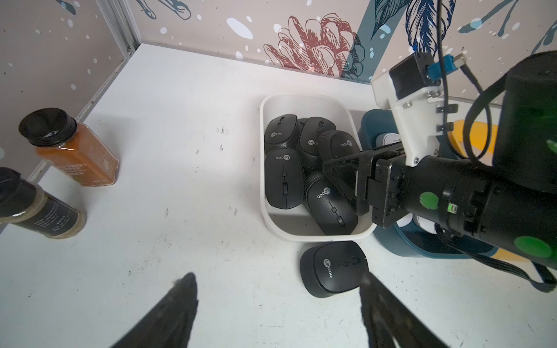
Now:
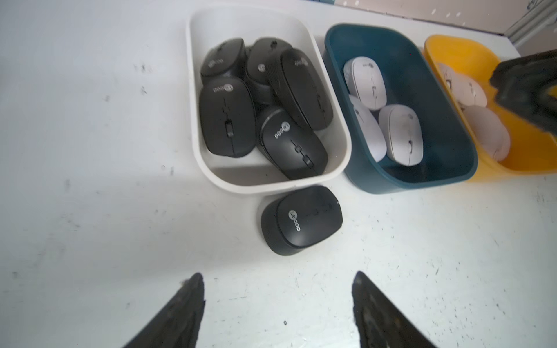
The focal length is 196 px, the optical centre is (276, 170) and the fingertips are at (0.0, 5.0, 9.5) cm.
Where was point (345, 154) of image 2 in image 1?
[372, 220]
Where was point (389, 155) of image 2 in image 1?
[416, 223]
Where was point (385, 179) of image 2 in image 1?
[408, 245]
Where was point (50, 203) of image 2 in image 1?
[154, 224]
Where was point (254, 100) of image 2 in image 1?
[304, 166]
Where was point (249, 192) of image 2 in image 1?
[293, 239]
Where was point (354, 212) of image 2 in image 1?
[379, 269]
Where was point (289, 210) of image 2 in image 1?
[324, 258]
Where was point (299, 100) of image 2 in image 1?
[341, 173]
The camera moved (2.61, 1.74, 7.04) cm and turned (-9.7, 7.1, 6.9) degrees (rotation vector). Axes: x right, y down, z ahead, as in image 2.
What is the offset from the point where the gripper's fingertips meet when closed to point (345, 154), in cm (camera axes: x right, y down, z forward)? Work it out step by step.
Same point in image 1: (372, 220)
Lens distortion: small, but non-square pixels can throw off triangulation
Estimated depth ≈ 20.7 cm
Right of the camera ≈ 7.2 cm
Down from the camera ≈ -1.5 cm
From the fingertips = (right, down, depth) − fingertips = (7.2, -1.5, 20.7) − (0.0, 5.0, 9.5) = (7.2, -6.5, 11.2) cm
Is that point where the fingertips would close? no
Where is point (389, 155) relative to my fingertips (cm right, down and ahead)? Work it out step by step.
Same point in image 1: (416, 223)
Lens distortion: small, but non-square pixels can throw off triangulation
Estimated depth ≈ 28.9 cm
Right of the camera ≈ 16.7 cm
Down from the camera ≈ -2.0 cm
From the fingertips = (right, down, depth) − fingertips = (16.7, -2.0, 28.9) − (0.0, 5.0, 9.5) = (16.7, -7.0, 19.4) cm
Is that point where the fingertips would close? no
